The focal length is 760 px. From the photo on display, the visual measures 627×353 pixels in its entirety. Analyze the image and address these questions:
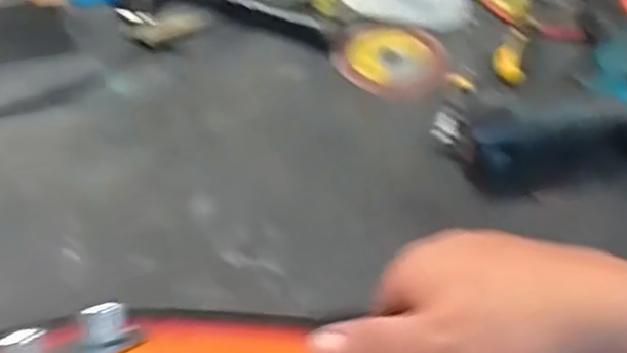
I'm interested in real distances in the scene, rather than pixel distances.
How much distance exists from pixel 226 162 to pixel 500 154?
208mm

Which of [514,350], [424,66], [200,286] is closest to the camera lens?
[514,350]

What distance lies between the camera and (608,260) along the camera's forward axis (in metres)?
0.355

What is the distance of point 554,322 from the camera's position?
0.324 m

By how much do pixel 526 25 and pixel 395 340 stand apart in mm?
424

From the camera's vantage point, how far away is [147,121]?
0.614m

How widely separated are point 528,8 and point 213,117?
0.299 metres

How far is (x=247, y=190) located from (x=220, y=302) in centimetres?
10.3

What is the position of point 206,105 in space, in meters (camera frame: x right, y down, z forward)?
(-0.087, -0.059, 0.626)

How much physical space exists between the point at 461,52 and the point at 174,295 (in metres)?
0.327

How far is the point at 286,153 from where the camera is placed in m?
0.594

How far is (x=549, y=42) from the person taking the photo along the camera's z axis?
2.158 ft

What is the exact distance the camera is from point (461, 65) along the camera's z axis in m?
0.623

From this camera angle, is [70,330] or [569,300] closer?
[569,300]

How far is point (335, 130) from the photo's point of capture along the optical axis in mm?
606

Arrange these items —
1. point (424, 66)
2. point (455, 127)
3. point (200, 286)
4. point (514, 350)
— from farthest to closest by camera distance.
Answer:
point (424, 66) > point (455, 127) > point (200, 286) > point (514, 350)

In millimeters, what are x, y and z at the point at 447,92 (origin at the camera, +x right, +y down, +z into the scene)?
(110, -68, 611)

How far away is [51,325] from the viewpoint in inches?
16.03

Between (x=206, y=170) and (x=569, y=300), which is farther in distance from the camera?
(x=206, y=170)

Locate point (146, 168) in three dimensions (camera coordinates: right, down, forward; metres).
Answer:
(-0.126, -0.006, 0.587)

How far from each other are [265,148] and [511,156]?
0.626ft

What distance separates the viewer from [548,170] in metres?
0.538

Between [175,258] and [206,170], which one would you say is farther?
[206,170]
